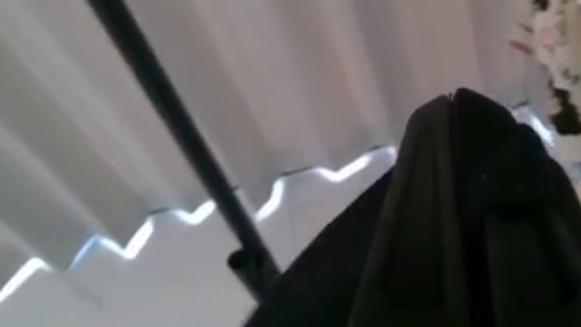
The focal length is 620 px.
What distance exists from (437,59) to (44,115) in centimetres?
88.3

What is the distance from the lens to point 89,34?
4.200 feet

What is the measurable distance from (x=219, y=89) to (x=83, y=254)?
0.638m

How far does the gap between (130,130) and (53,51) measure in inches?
10.28

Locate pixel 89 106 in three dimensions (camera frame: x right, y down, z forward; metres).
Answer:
(-0.426, -0.126, 1.424)

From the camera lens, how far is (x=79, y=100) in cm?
141.3

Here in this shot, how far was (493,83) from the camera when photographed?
1.504m

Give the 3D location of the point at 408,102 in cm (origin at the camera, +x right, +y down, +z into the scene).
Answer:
(30.0, -15.3, 152.0)

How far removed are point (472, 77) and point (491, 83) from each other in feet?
0.202

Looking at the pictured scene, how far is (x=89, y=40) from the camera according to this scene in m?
1.289

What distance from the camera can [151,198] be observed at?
1.688 m

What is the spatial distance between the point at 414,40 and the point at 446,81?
0.160 metres

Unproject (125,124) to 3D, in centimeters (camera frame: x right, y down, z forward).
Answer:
(-36.5, -8.9, 147.8)

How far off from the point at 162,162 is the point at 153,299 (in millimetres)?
337

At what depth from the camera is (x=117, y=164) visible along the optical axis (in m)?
1.576

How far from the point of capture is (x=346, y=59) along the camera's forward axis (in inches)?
55.20

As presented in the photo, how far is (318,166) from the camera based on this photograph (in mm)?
1670

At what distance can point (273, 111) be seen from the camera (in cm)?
150.5
